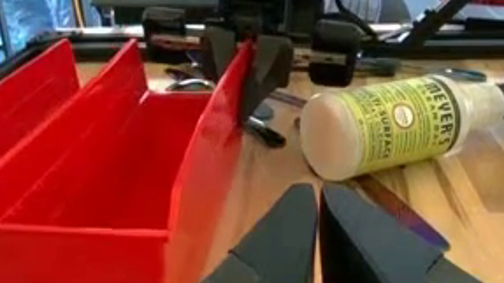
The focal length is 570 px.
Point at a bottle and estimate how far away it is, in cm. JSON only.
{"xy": [378, 127], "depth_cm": 43.9}
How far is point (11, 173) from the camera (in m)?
0.30
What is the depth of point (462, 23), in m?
0.82
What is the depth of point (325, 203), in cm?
9.8
